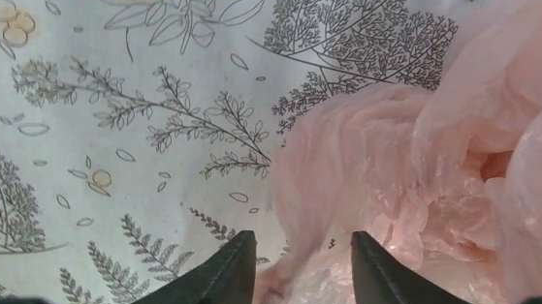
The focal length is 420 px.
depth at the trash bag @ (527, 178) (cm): 10
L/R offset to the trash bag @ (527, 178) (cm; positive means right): +5
